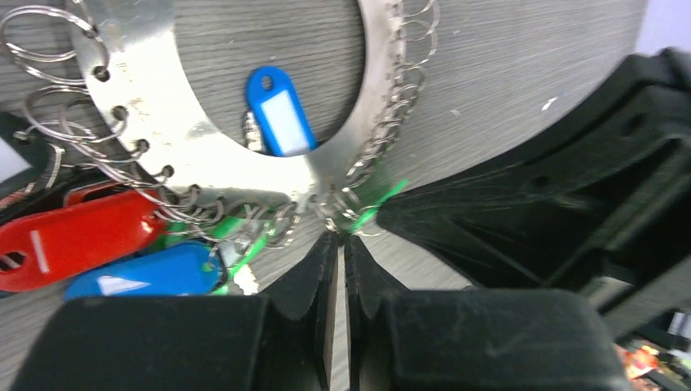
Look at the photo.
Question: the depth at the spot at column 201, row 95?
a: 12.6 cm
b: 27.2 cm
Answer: a

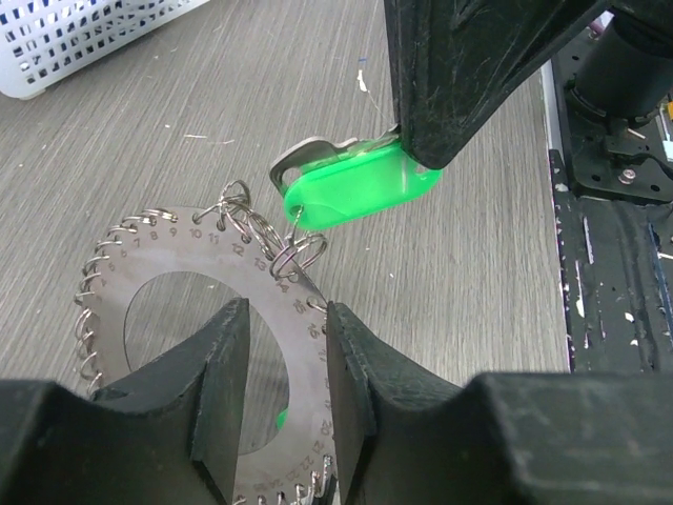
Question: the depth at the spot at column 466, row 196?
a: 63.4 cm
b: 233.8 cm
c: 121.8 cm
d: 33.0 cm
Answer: d

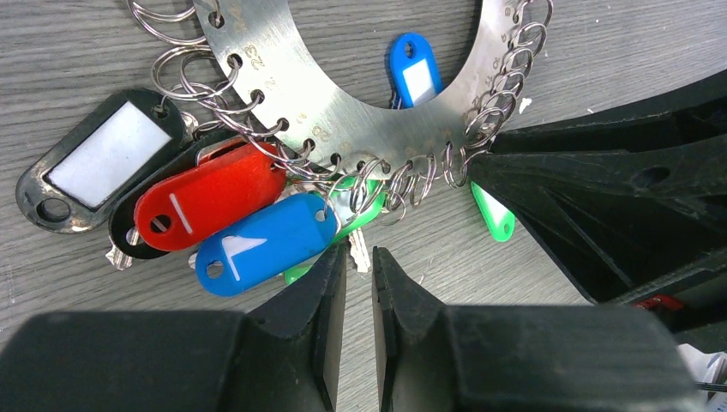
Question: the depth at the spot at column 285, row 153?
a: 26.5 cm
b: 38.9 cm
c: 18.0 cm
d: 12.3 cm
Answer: d

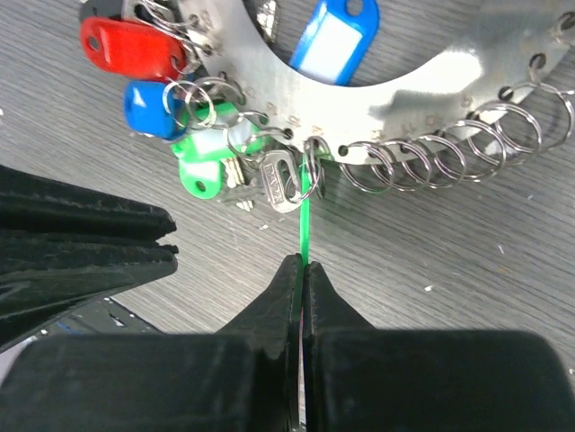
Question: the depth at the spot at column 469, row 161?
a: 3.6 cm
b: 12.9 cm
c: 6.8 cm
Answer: b

